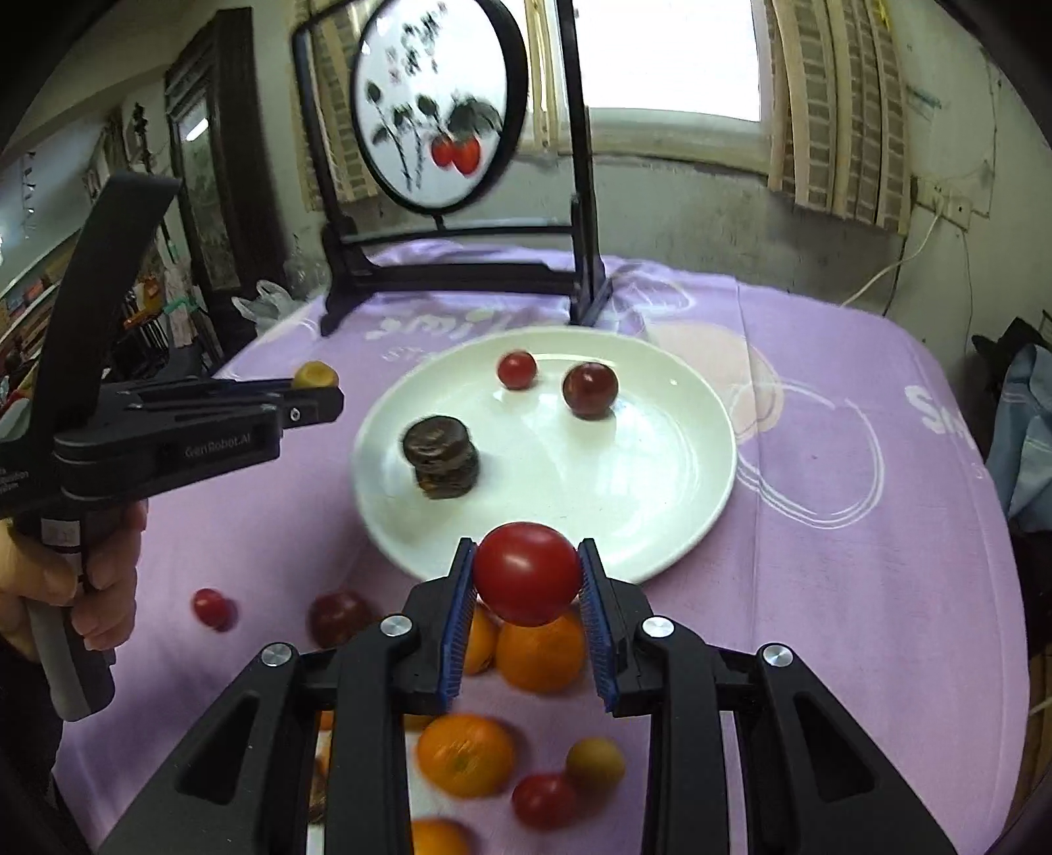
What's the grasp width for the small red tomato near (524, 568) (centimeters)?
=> 3.0 centimeters.
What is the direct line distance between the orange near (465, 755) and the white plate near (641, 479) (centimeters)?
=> 19.1 centimeters.
